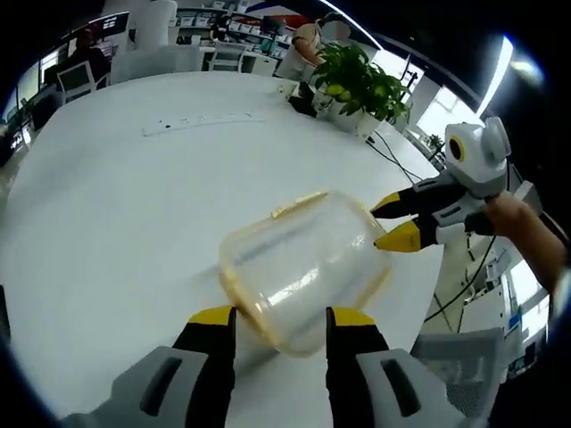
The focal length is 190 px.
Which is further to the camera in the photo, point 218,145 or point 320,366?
point 218,145

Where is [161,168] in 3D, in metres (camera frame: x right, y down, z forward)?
(-0.183, -0.079, 0.237)

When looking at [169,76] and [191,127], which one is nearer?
[191,127]

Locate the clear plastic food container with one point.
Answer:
(299,262)

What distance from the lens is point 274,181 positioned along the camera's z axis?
11.85 inches

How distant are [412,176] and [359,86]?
433 mm

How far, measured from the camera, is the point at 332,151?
0.46m

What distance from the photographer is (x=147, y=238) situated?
0.17 m

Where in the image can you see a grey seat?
[463, 357]

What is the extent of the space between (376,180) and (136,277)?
536 mm

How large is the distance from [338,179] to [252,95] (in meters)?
0.43

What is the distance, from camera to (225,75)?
25.63 inches

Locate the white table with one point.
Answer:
(115, 206)

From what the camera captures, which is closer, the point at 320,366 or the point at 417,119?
the point at 320,366

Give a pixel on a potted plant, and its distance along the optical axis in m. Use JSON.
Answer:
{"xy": [360, 83], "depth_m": 0.446}

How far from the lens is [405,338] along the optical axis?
0.21 meters

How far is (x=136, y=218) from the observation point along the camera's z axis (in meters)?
0.18

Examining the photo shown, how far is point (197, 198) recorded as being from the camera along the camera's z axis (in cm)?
23.1

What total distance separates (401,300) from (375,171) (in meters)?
0.37

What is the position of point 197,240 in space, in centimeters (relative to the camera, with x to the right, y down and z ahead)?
(-9.6, 2.3, 19.9)

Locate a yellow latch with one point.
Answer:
(299, 204)

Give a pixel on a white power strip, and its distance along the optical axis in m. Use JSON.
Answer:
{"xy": [201, 122], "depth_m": 0.341}

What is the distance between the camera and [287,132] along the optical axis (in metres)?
0.43
